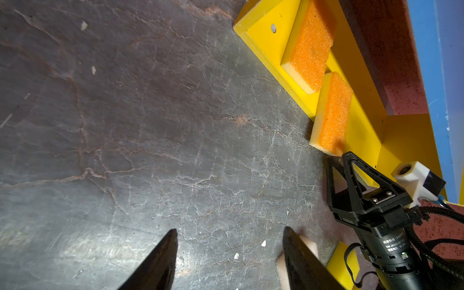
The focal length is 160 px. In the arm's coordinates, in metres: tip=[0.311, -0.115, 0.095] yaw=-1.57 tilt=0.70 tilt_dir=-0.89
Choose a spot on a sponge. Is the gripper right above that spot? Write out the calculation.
Sponge: pixel (310, 42)
Spot straight below the gripper: (181, 194)
Offset right in the image ≈ 0.163 m
Offset up in the image ≈ 0.171 m
Image right, in the arm's axes = (cos(yaw), sin(yaw)) = (cos(-1.57), sin(-1.57)) = (0.001, -1.000)
Image up, in the arm's axes = (-sin(yaw), cos(yaw)) = (1.000, 0.001)
Move = offset right · image right + offset up · image up = 0.163 · (0.001, -1.000) + 0.171 · (1.000, 0.001) = (0.171, -0.163) m
Goal = tip + move = (0.311, -0.115) + (0.171, -0.163) = (0.482, -0.278) m
Distance to move = √(0.171² + (-0.163)²) = 0.236 m
Lined up (within 0.02 m)? 0.236 ≥ 0.02, so no
